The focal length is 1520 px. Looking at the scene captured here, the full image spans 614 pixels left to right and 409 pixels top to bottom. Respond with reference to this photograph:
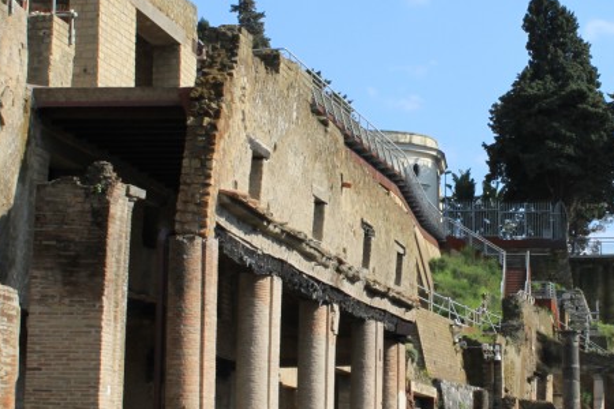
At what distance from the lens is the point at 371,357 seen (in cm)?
2202

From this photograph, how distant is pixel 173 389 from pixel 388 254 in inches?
547

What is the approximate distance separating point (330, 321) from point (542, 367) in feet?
96.5

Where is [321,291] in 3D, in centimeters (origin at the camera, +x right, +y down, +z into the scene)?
(18, 109, 1911)

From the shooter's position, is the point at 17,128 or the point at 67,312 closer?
the point at 67,312

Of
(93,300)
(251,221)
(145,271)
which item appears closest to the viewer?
(93,300)

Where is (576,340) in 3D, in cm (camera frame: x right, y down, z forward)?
(741, 375, 4138)

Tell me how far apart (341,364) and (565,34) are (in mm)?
34523

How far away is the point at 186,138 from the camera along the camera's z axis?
15.4m

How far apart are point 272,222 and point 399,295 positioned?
21.5 ft

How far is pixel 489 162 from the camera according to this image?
198 ft

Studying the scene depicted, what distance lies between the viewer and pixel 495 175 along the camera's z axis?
60.2 meters

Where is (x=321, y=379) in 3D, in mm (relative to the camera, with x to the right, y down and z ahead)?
(185, 2236, 19441)

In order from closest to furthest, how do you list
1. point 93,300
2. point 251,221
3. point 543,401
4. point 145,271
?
1. point 93,300
2. point 251,221
3. point 145,271
4. point 543,401

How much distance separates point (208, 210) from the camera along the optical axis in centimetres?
1482

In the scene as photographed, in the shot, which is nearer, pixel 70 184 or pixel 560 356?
pixel 70 184

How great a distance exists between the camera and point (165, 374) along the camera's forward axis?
48.1ft

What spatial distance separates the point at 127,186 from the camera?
13037mm

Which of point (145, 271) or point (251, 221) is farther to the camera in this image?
point (145, 271)

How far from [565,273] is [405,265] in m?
25.0

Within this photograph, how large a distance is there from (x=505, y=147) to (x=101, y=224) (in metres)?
47.3

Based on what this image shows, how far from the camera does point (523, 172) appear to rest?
193 feet

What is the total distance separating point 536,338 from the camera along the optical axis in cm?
4758
